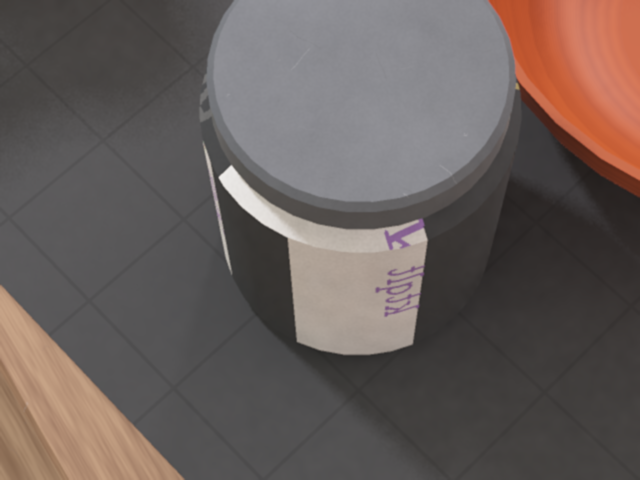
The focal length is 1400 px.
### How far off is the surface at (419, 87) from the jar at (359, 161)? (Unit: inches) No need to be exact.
1 in

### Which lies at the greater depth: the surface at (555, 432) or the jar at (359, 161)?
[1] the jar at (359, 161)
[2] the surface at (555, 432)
2

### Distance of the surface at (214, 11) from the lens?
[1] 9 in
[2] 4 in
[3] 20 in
3

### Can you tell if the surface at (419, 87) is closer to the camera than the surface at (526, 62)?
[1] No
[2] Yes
2

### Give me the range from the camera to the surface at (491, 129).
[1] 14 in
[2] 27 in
1

